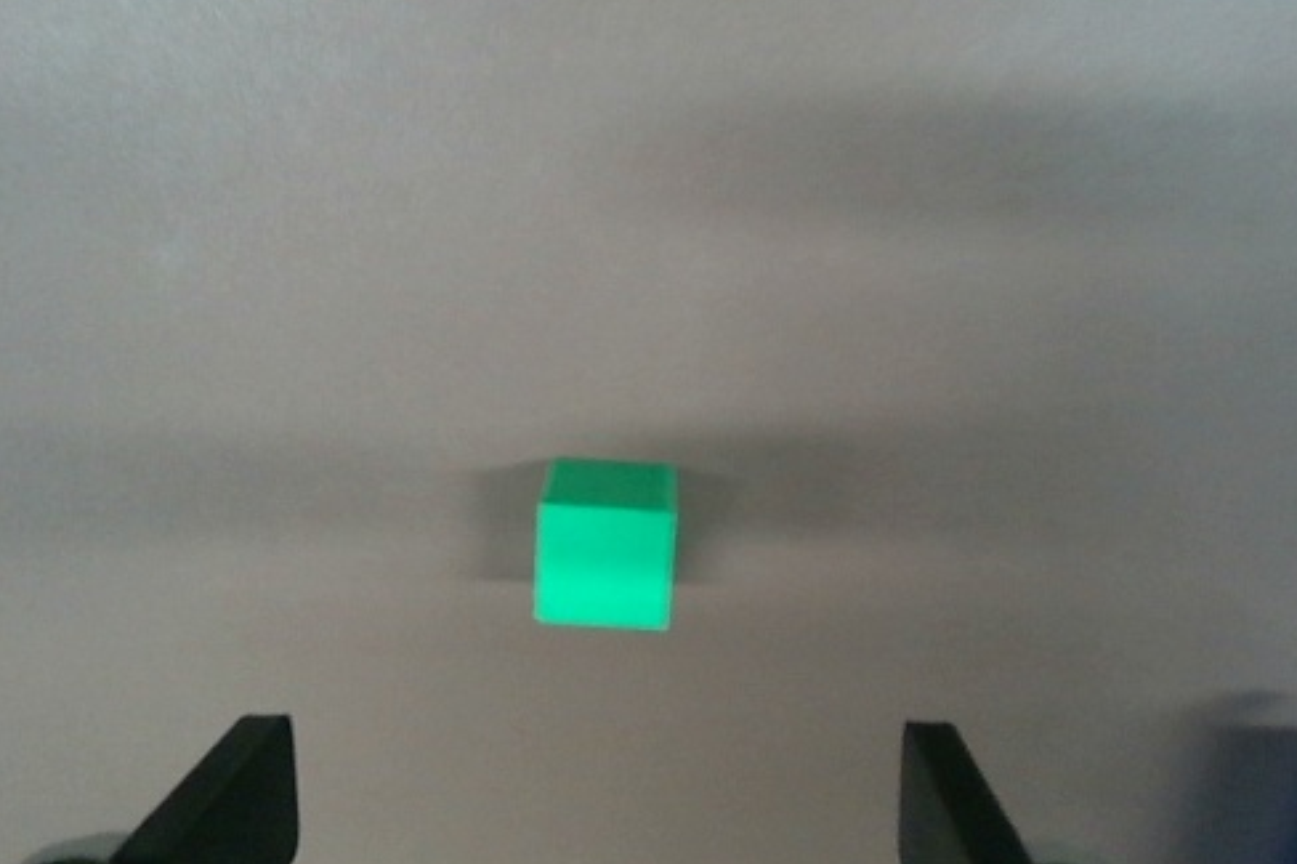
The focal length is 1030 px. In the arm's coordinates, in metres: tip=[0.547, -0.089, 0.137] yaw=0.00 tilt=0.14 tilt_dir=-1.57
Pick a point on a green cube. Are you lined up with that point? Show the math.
Green cube: pixel (609, 511)
Going straight down, the gripper lands at: (625, 560)
Gap right in the picture ≈ -0.004 m
Gap up in the picture ≈ 0.013 m
Picture right, in the arm's axes = (cos(yaw), sin(yaw)) = (cos(0.00), sin(0.00)) = (1.000, 0.000)
Picture up, in the arm's axes = (-sin(yaw), cos(yaw)) = (0.000, 1.000)
Move = gap right * picture right + gap up * picture up = -0.004 * (1.000, 0.000) + 0.013 * (0.000, 1.000) = (-0.004, 0.013) m
Target = tip + move = (0.547, -0.089) + (-0.004, 0.013) = (0.543, -0.076) m
Distance to move = sqrt((-0.004)^2 + 0.013^2) = 0.014 m
Lined up (within 0.02 m)? 0.014 < 0.02, so yes
